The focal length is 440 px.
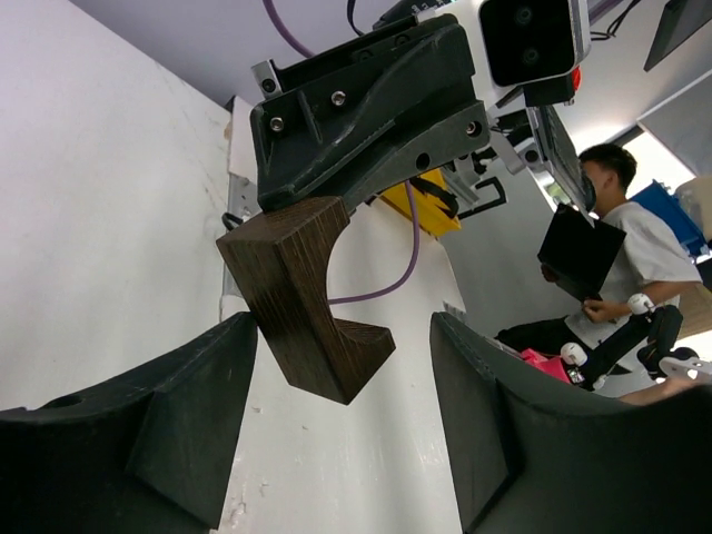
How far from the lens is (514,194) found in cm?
319.8

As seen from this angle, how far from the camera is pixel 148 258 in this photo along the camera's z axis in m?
0.44

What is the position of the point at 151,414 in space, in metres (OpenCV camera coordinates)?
(-0.038, 0.026, 0.078)

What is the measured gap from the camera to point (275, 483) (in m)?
0.39

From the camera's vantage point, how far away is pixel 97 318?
36.2 centimetres

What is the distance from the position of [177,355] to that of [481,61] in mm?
208

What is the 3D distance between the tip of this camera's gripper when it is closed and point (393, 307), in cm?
61.0

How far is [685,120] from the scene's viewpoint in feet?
10.49

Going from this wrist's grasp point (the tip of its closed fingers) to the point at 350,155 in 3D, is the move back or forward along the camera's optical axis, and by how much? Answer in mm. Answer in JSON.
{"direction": "forward", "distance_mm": 35}

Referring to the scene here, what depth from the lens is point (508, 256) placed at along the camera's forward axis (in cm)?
303.4

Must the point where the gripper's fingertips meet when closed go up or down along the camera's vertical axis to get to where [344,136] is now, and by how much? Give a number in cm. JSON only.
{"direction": "up", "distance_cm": 8.1}

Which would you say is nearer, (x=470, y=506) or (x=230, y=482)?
(x=470, y=506)

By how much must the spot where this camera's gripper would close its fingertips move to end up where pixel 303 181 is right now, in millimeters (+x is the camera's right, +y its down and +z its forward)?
(-14, -58, 15)

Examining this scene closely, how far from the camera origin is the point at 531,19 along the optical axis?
210 mm

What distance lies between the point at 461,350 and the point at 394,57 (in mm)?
159

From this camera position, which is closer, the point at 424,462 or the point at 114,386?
the point at 114,386

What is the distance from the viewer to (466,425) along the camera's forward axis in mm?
100

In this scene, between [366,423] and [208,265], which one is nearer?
[208,265]

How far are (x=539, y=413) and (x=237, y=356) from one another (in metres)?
0.09

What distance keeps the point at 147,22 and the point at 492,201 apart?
1839 mm

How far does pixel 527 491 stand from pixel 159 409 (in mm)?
65

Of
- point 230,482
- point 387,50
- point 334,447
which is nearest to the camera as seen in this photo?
point 387,50

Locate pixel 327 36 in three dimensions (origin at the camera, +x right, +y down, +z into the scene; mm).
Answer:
(-59, -386, 710)

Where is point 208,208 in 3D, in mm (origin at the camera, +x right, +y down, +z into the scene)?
(-195, -78, 545)

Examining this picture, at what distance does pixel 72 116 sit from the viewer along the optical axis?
0.46 m

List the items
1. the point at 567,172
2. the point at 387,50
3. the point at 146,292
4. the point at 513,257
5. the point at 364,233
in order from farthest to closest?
the point at 513,257, the point at 364,233, the point at 567,172, the point at 146,292, the point at 387,50

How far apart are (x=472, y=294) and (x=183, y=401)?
3.10m
